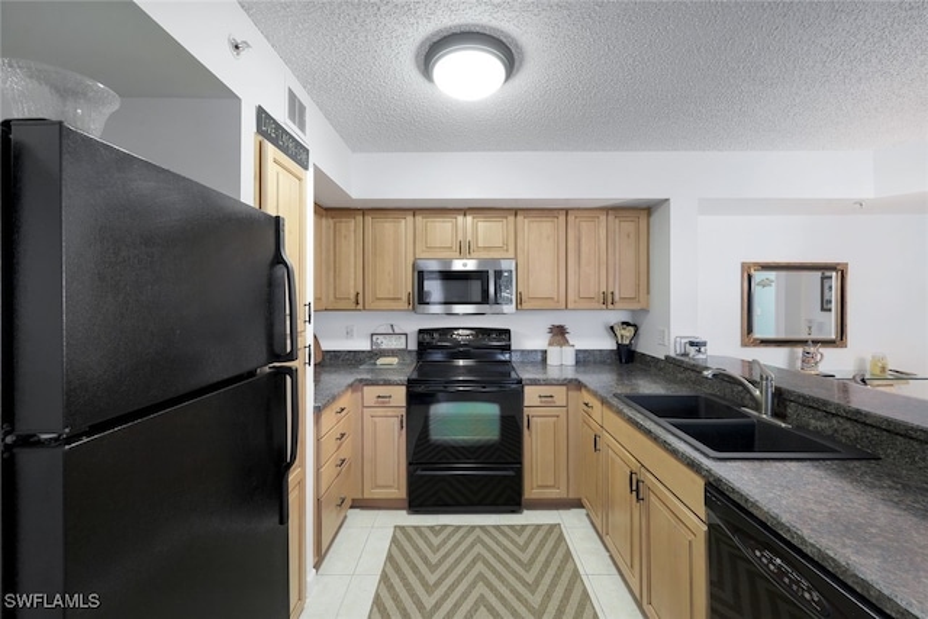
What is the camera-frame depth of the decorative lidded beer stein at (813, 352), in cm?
332.4
